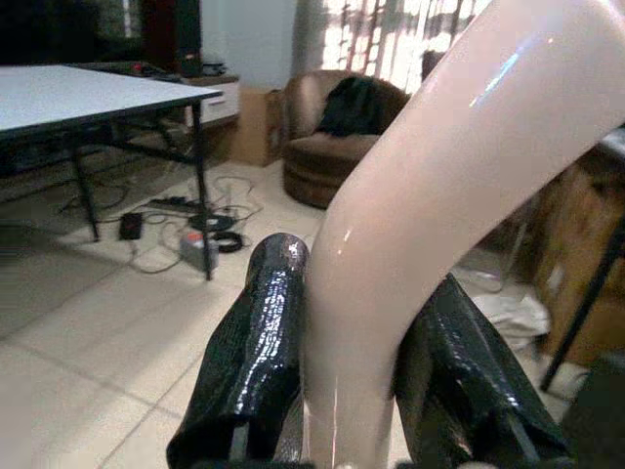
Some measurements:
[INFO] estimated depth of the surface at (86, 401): 939 millimeters.
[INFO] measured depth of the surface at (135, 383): 988 millimeters.
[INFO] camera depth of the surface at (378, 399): 78 millimeters.
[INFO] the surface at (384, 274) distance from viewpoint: 62 millimeters.
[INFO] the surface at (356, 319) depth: 66 millimeters.
